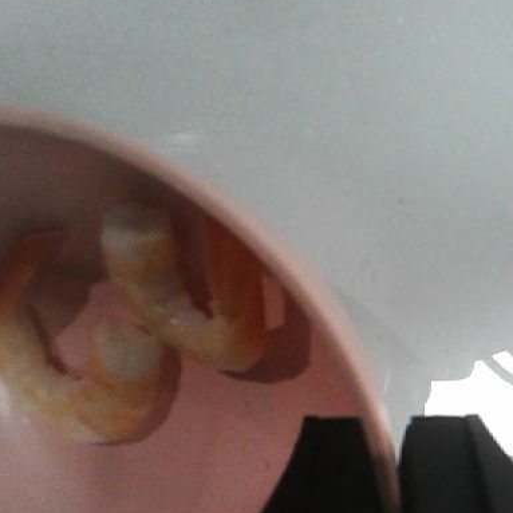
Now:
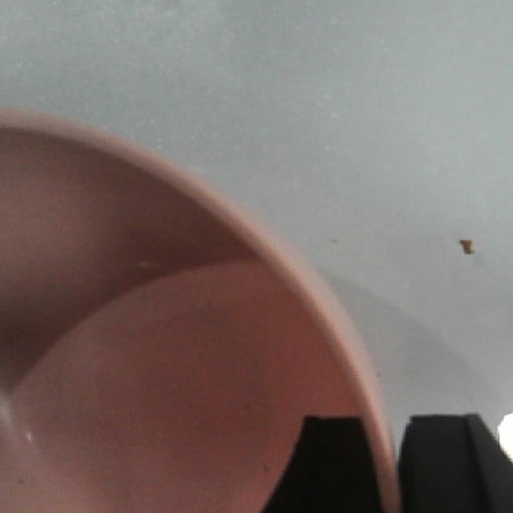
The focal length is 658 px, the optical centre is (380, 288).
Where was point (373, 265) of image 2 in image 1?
[420, 211]
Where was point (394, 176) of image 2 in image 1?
[462, 121]
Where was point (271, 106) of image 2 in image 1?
[347, 17]
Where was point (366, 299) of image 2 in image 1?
[406, 244]
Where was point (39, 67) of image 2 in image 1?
out of view
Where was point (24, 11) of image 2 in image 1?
out of view
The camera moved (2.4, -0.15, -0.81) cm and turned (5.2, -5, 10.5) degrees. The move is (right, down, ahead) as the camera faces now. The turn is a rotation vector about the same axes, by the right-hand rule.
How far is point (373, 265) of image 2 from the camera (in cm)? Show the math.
In image 1: (420, 211)
Lens distortion: small
With the camera's turn undone = (420, 211) rotated by (-5.2, 5, -10.5) degrees = (468, 259)
Disparity in x = 468 − 373 = 95 px
Pixels from centre = 468 − 380 = 88 px
Depth = (focal length × move right − pixels from centre × move ahead) / disparity = (658 × 2.4 − 88 × (-0.81)) / 95 = (1579.2 − (-71.28)) / 95 = 1650.48 / 95 = 17.4 cm
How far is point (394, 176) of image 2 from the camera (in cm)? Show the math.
In image 1: (462, 121)
Lens distortion: small
With the camera's turn undone = (462, 121) rotated by (-5.2, 5, -10.5) degrees = (492, 164)
Disparity in x = 492 − 394 = 98 px
Pixels from centre = 492 − 380 = 112 px
Depth = (focal length × move right − pixels from centre × move ahead) / disparity = (658 × 2.4 − 112 × (-0.81)) / 98 = (1579.2 − (-90.72)) / 98 = 1669.92 / 98 = 17.0 cm
